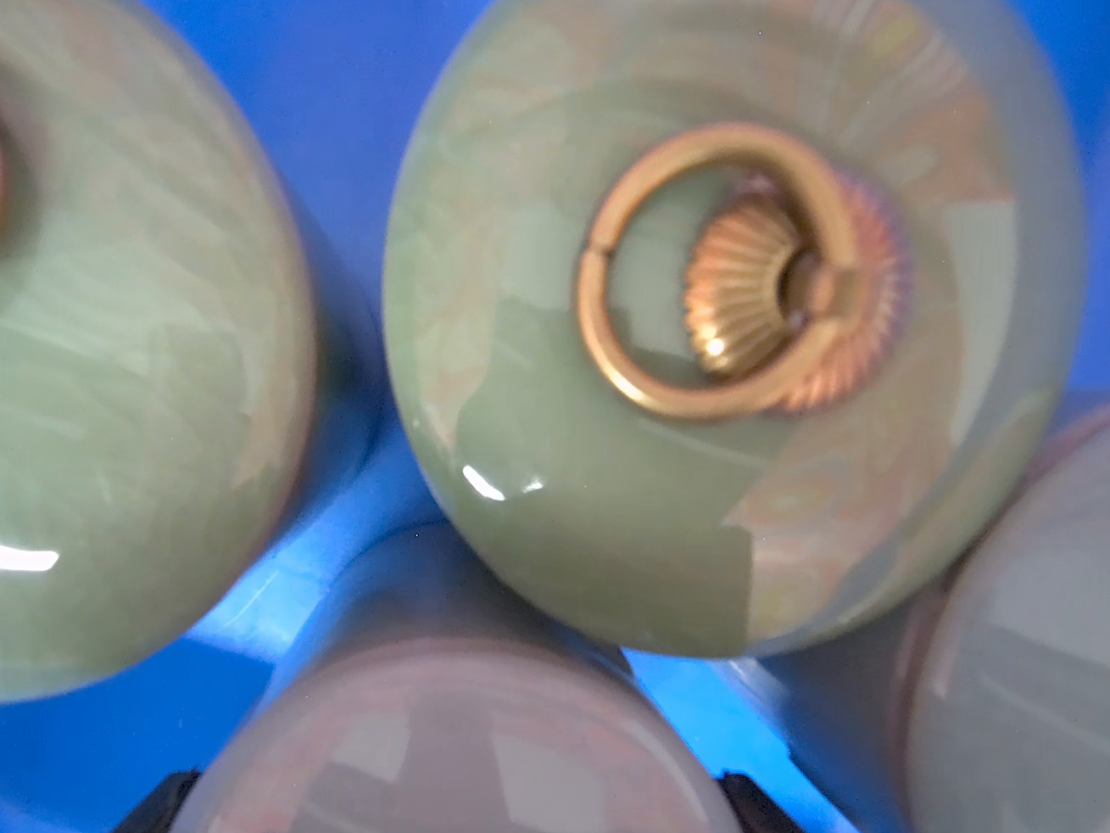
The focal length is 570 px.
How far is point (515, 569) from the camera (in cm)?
6.9
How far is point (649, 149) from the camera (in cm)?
5.3
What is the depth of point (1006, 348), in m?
0.06
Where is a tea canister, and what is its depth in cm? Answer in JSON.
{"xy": [736, 274], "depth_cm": 5.3}
